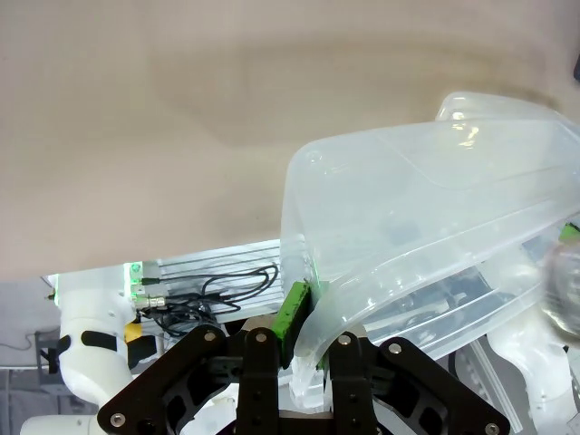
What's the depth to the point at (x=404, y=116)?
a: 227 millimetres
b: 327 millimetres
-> b
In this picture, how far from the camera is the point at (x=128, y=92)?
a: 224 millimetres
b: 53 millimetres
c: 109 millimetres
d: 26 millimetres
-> a
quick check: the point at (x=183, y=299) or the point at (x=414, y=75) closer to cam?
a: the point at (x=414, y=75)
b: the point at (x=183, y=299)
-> a
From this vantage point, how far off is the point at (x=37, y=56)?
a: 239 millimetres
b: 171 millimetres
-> b
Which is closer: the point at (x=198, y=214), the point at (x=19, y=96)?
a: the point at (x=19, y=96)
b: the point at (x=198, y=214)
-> a
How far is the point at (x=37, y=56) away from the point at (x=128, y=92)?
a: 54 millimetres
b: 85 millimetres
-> b
